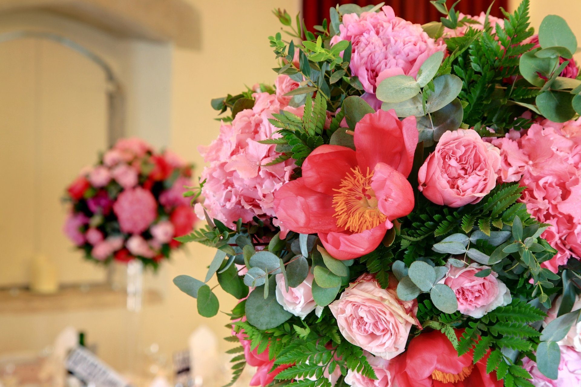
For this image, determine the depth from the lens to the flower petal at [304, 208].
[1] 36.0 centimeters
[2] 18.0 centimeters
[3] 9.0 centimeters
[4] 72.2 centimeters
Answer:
[4] 72.2 centimeters
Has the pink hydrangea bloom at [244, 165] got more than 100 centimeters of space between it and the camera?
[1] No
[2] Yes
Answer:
[1] No
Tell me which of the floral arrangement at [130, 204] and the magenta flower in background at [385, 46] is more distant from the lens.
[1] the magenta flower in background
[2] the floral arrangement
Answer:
[2] the floral arrangement
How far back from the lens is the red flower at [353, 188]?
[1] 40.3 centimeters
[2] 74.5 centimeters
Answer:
[2] 74.5 centimeters
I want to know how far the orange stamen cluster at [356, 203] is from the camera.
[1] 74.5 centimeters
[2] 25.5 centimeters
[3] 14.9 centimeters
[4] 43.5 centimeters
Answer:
[1] 74.5 centimeters
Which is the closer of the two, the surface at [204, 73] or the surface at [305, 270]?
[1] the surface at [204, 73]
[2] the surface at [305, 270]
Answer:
[2] the surface at [305, 270]
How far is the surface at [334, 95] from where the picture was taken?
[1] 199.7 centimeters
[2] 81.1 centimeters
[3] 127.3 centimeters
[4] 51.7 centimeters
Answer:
[2] 81.1 centimeters
